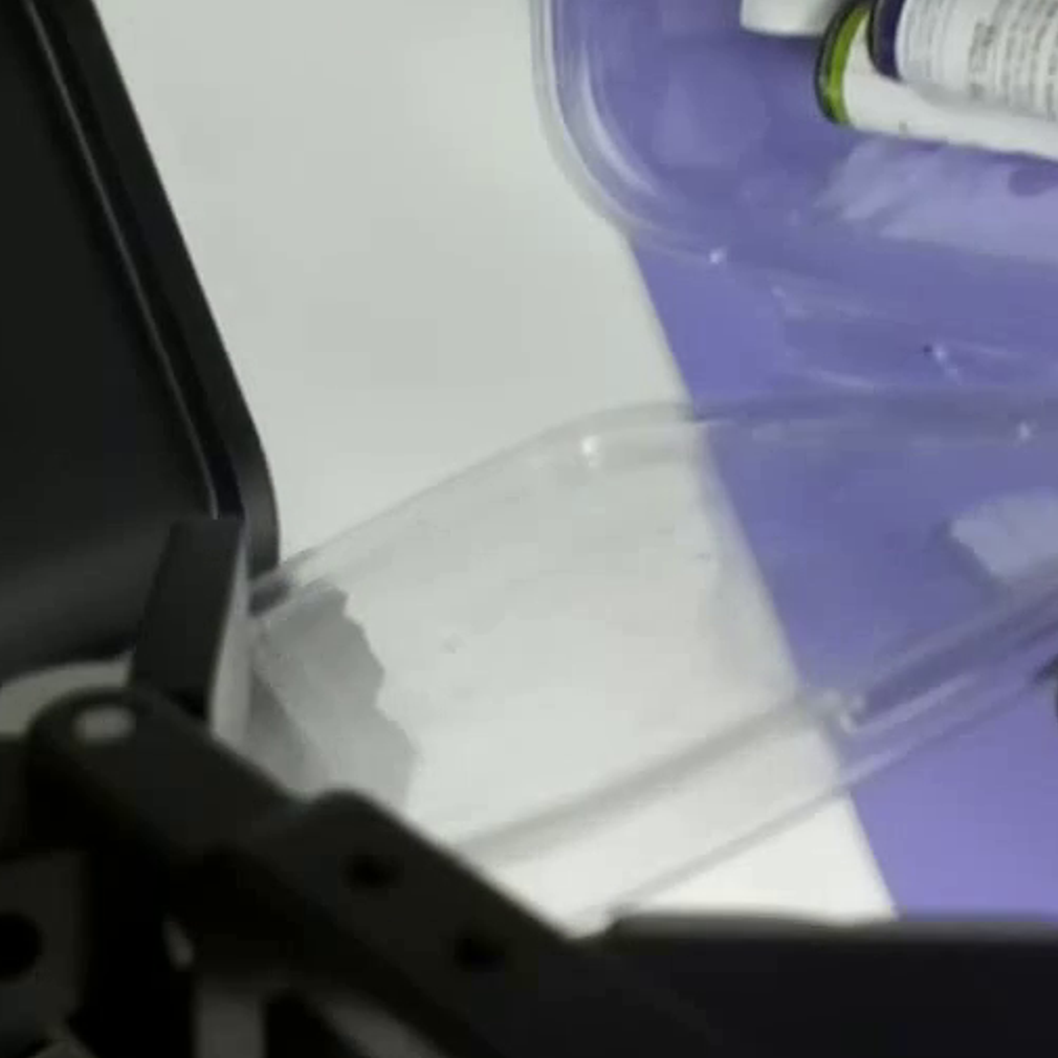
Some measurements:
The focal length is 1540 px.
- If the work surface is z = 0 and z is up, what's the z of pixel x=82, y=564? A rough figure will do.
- 0.06 metres
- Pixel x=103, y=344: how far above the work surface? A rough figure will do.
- 0.03 metres
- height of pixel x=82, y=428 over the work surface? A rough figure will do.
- 0.05 metres
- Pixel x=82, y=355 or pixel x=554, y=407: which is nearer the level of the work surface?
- pixel x=554, y=407
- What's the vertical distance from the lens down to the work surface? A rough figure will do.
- 0.28 metres
